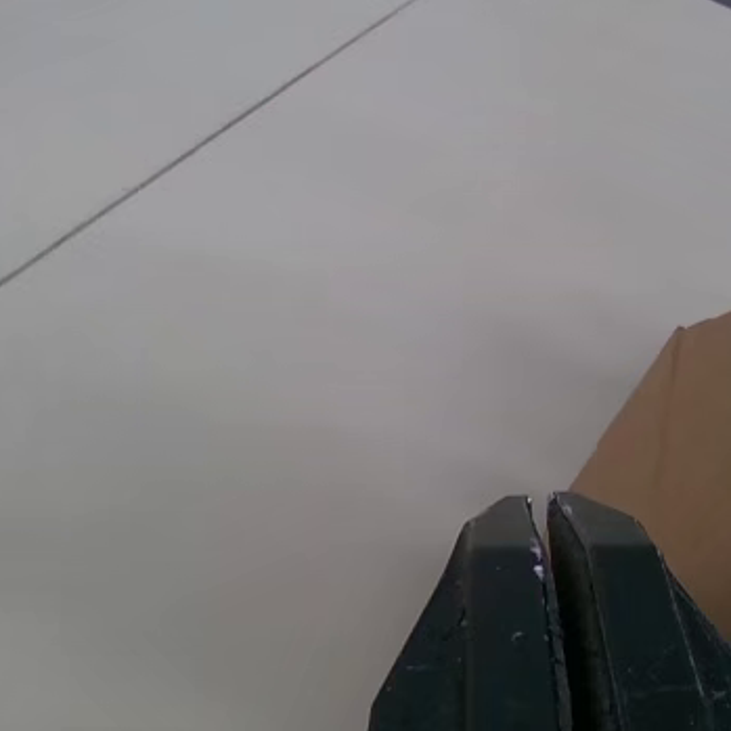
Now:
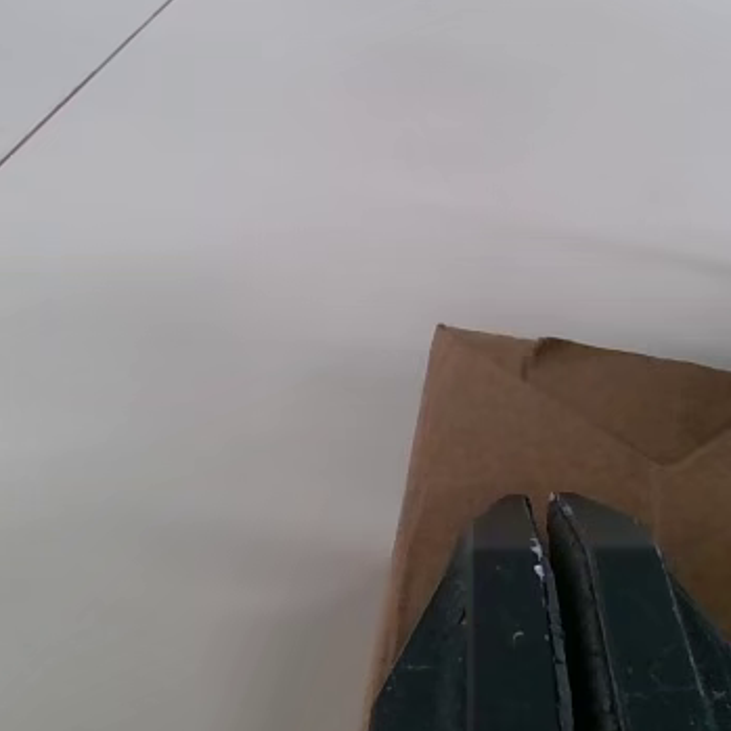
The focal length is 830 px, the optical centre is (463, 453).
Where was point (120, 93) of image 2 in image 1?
[323, 81]
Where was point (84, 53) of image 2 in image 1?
[296, 39]
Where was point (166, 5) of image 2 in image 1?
[372, 13]
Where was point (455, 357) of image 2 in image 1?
[665, 369]
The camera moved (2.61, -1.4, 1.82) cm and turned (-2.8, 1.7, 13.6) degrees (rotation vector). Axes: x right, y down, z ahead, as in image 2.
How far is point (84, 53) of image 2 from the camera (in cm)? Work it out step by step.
Match in image 1: (296, 39)
Lens distortion: small
Without the rotation = (296, 39) rotated by (2.8, -1.7, -13.6) degrees = (165, 40)
Shift in x = 165 - 84 = 81 px
Pixels from centre = 165 - 463 = -298 px
Depth = (focal length * move right - pixels from centre * move ahead) / shift = (830 * 2.61 - (-298) * 1.82) / 81 = (2166.3 - (-542.36)) / 81 = 2708.66 / 81 = 33.4 cm
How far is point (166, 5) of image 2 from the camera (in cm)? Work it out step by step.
Match in image 1: (372, 13)
Lens distortion: small
Without the rotation = (372, 13) rotated by (2.8, -1.7, -13.6) degrees = (235, -4)
Shift in x = 235 - 166 = 69 px
Pixels from centre = 235 - 463 = -228 px
Depth = (focal length * move right - pixels from centre * move ahead) / shift = (830 * 2.61 - (-228) * 1.82) / 69 = (2166.3 - (-414.96)) / 69 = 2581.26 / 69 = 37.4 cm
